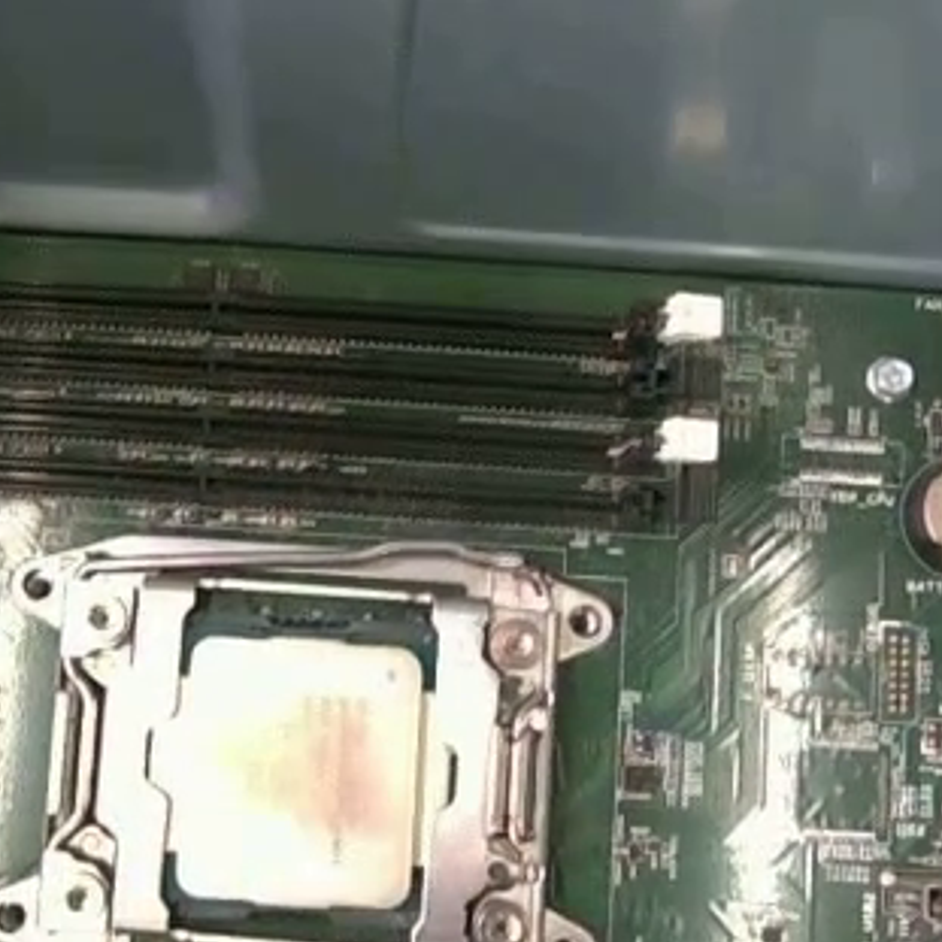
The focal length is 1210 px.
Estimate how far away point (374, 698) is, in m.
0.197
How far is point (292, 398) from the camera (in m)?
0.209
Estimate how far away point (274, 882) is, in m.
0.195
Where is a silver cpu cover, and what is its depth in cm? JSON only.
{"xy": [310, 731], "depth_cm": 19.7}
